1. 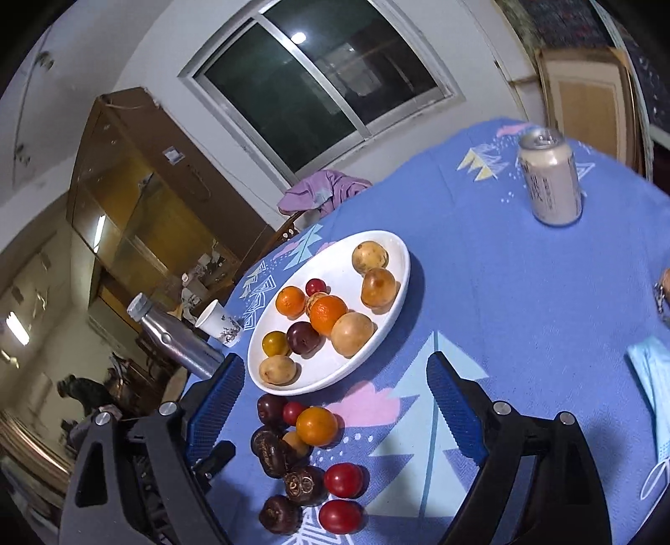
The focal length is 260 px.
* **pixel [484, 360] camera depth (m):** 0.172
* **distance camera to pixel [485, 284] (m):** 0.220
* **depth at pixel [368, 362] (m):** 0.249
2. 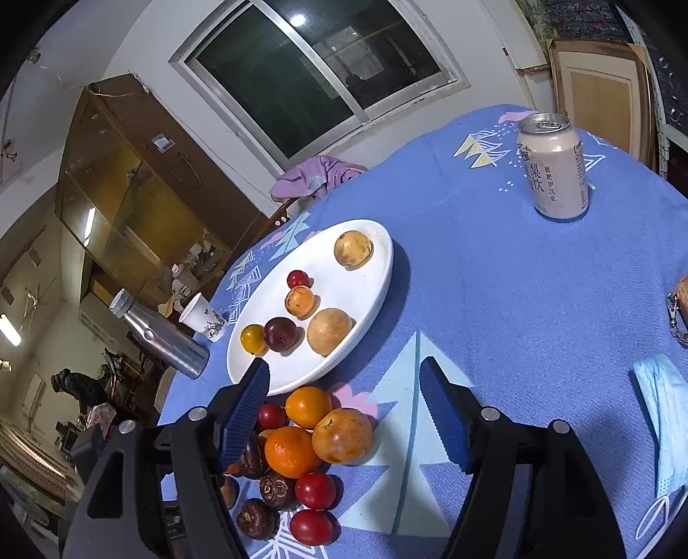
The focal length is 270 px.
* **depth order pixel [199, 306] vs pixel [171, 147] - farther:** pixel [171, 147]
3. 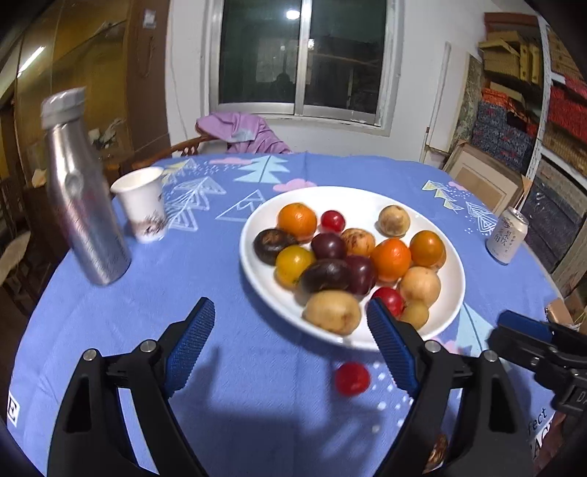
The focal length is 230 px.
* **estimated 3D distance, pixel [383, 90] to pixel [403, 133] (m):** 0.315
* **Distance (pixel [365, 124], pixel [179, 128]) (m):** 1.171
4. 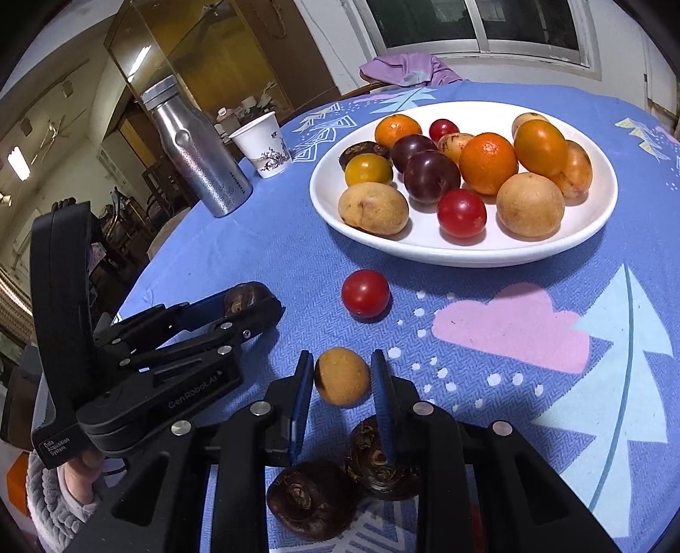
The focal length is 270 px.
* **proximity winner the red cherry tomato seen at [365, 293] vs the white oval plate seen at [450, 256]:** white oval plate
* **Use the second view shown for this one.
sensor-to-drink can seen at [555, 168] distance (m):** 0.147
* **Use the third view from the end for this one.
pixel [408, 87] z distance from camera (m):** 1.027
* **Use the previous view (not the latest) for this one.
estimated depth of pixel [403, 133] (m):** 1.209
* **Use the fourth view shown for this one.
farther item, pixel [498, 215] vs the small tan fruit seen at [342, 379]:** pixel [498, 215]
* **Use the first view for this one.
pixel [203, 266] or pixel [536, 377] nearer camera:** pixel [536, 377]
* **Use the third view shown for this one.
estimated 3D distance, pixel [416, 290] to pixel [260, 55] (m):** 1.476
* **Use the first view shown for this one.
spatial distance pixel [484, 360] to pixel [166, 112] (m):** 1.861
